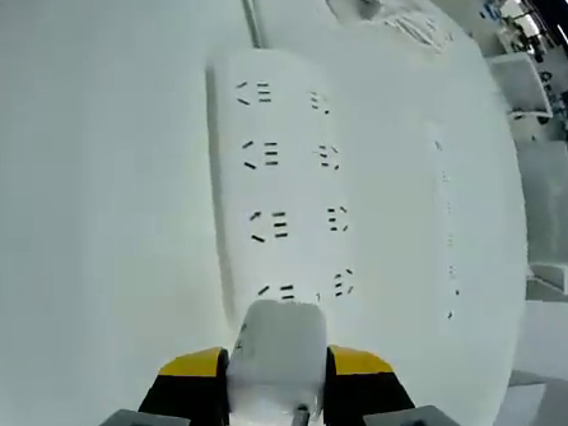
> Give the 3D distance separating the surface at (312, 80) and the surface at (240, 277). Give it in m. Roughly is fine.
approximately 0.16m
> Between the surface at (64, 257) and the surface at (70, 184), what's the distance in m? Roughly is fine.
approximately 0.05m
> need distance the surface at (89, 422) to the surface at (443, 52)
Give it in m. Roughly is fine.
approximately 0.74m
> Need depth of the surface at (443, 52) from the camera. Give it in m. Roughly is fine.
approximately 0.41m
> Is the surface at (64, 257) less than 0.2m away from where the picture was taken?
yes
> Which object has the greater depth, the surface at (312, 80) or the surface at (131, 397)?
the surface at (312, 80)
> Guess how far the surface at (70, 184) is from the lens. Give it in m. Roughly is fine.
approximately 0.14m
